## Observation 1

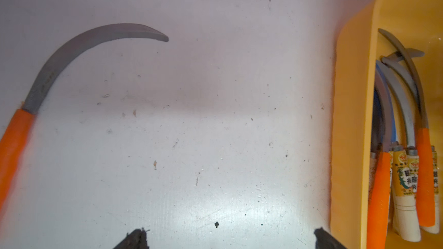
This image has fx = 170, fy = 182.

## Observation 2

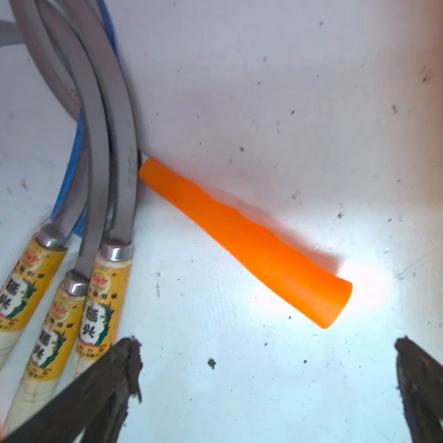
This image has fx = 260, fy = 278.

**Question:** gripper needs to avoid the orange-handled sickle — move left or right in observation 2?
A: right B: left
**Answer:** B

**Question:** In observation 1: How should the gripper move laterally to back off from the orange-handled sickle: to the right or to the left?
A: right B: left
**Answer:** A

